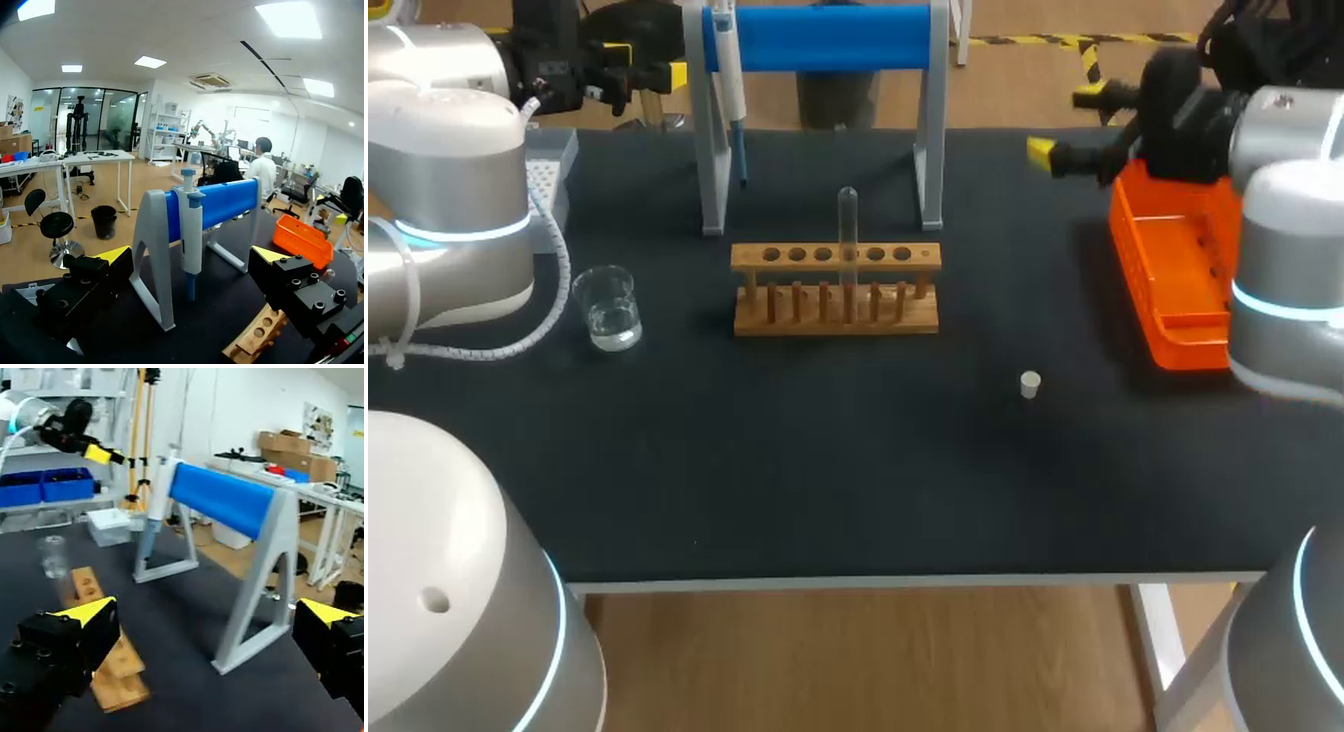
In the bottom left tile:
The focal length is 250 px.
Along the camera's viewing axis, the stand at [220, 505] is 35.2 cm out.
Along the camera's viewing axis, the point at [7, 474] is 179.4 cm out.
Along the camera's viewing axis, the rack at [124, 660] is 26.9 cm out.
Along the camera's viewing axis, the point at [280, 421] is 328.6 cm out.
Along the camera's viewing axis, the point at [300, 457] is 282.4 cm out.
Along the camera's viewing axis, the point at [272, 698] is 29.7 cm out.
